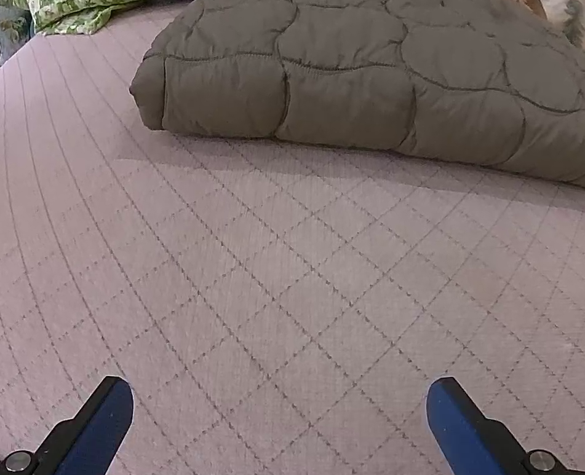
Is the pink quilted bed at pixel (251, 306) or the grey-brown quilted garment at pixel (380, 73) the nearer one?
Closer: the pink quilted bed
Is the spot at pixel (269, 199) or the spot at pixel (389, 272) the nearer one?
Closer: the spot at pixel (389, 272)
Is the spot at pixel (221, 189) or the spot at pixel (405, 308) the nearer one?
Closer: the spot at pixel (405, 308)
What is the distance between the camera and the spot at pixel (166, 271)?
24.6 cm, roughly.
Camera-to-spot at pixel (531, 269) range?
Approximately 25.3 cm.
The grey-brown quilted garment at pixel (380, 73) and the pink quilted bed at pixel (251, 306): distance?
My estimate is 19.7 cm.
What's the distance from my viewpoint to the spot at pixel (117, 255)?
Roughly 25.3 cm.
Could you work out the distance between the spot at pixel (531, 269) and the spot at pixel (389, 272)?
Estimated: 12.1 cm.
